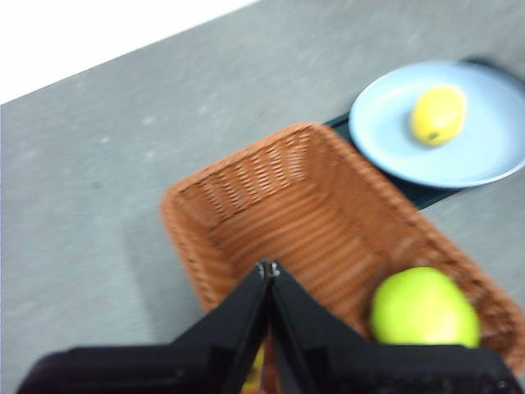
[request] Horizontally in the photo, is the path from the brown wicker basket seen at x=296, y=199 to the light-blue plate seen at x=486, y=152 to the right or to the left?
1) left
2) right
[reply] 2)
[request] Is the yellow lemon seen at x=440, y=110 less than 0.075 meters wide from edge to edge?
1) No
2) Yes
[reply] 2)
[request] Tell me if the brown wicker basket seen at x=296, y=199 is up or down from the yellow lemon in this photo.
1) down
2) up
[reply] 1)
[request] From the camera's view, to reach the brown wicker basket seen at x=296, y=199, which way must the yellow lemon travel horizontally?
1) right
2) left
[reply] 2)
